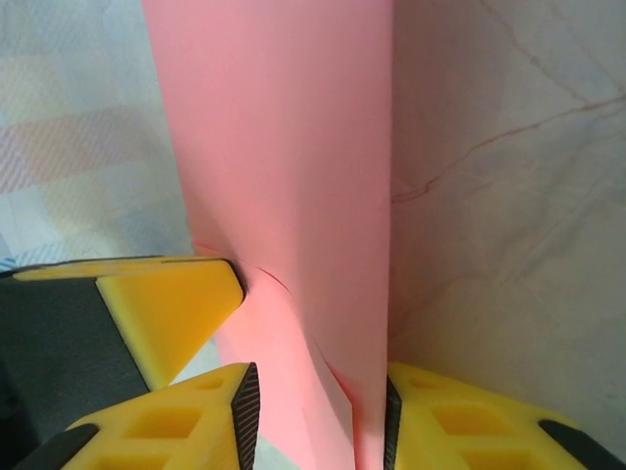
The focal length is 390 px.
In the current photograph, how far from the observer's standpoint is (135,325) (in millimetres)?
100

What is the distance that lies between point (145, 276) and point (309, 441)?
81mm

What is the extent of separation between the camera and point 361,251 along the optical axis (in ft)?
0.28

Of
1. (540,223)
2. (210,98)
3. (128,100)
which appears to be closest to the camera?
(540,223)

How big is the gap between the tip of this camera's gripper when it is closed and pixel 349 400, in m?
0.01

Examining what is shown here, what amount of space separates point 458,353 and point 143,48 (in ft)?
0.40

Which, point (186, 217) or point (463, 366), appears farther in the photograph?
point (186, 217)

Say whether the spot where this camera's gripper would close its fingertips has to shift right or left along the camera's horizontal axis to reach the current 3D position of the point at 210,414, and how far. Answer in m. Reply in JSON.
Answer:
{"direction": "left", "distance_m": 0.018}

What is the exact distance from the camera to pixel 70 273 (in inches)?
4.30

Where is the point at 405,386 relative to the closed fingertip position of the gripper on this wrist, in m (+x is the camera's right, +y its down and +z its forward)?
(0.018, -0.006, -0.018)

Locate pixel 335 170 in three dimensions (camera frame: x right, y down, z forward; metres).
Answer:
(0.006, -0.014, 0.082)

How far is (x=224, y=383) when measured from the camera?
0.08 m

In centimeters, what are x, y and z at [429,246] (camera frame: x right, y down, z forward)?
(2.4, 0.2, 7.6)

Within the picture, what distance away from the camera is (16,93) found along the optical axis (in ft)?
0.71

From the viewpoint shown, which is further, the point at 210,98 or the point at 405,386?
the point at 210,98

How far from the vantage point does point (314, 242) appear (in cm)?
9.4

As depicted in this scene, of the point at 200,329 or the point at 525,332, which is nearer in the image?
the point at 525,332

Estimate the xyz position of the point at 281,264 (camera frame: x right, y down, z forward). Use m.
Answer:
(-0.008, 0.008, 0.108)

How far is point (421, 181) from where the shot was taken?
0.235 ft

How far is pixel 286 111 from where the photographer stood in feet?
0.28

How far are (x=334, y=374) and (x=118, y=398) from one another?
2.26 inches

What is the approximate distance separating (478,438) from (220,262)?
87 mm

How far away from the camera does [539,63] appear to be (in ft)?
0.17

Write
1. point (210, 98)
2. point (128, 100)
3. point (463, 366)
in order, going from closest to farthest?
point (463, 366)
point (210, 98)
point (128, 100)

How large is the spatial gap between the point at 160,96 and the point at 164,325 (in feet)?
0.23

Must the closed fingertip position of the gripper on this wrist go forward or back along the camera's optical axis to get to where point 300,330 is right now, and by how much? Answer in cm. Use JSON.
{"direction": "forward", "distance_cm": 1.8}

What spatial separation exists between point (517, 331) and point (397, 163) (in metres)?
0.04
